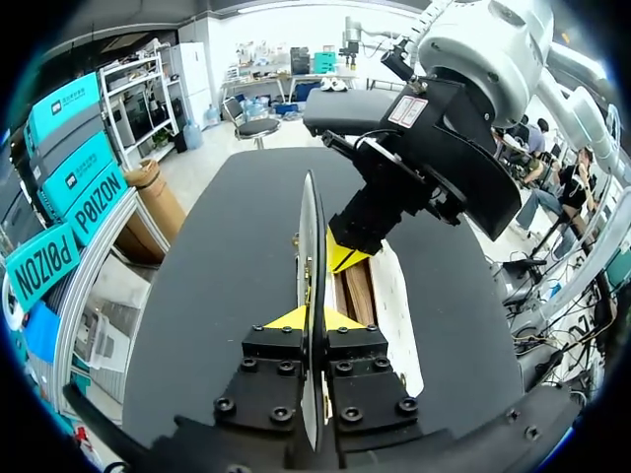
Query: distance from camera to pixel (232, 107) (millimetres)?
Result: 1338 millimetres.
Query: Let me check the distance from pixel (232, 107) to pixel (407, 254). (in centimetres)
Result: About 165 centimetres.
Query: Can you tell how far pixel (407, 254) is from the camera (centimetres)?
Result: 36 centimetres, roughly.
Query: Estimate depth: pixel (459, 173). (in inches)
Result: Roughly 3 inches from the viewpoint.
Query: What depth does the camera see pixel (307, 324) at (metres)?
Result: Maybe 0.10 metres.
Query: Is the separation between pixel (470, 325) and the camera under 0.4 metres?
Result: Yes
